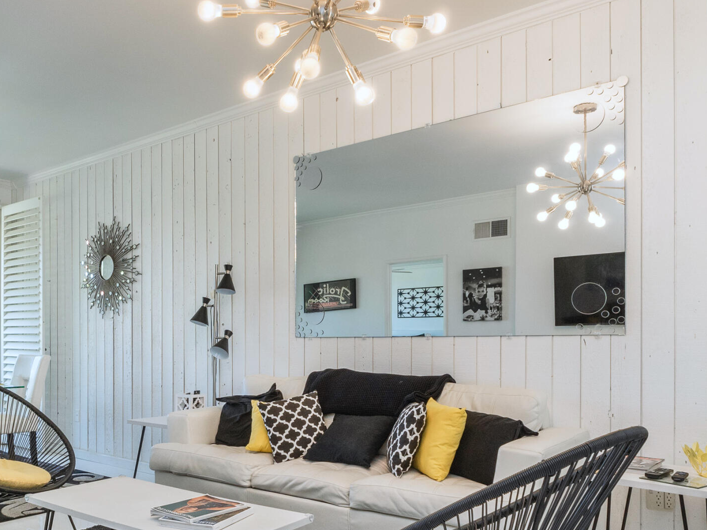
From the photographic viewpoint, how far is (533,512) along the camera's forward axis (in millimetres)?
1523

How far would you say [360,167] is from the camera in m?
3.99

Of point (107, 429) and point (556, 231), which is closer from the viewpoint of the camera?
point (556, 231)

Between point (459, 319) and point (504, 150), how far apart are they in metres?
0.85

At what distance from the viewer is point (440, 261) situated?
144 inches

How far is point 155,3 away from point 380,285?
1842mm

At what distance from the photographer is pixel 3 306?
5.79m

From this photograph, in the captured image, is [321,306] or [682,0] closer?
[682,0]

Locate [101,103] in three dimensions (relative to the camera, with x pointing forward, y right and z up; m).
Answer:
(4.44, -1.71, 1.08)

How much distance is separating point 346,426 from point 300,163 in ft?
5.60

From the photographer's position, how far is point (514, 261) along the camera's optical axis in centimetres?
344

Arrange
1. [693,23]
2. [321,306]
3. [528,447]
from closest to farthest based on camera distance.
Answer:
[528,447], [693,23], [321,306]

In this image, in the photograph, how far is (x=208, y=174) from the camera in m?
4.70

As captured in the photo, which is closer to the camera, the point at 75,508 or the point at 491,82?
the point at 75,508

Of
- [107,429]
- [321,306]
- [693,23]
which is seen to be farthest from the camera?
[107,429]

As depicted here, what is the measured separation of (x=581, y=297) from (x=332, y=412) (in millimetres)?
1330

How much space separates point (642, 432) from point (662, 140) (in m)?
2.04

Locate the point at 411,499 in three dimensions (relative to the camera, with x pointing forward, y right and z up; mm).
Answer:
(2703, 229, -970)

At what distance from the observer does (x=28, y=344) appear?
5.58 meters

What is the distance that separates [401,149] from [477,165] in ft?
1.53

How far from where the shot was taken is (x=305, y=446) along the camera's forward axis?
11.1ft

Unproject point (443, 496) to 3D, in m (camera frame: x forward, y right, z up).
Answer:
(2.65, 0.35, -0.93)

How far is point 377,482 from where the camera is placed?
9.36 feet
